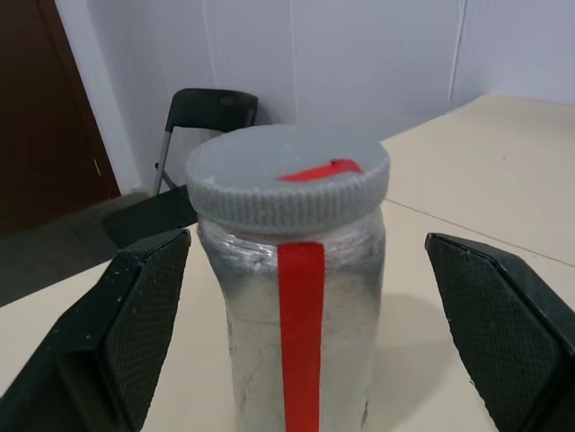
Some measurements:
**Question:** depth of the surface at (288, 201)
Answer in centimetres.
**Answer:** 7.1

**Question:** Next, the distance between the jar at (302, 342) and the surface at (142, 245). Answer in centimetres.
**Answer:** 4.5

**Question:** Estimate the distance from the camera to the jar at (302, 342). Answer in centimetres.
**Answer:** 8.7

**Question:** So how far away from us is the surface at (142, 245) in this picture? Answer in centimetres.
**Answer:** 8.2

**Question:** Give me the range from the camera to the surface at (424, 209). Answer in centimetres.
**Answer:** 28.4

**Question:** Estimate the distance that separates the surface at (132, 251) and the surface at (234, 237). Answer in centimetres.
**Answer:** 2.2

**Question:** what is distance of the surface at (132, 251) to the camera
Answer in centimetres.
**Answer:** 7.8

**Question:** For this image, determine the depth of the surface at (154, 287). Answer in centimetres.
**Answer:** 7.3

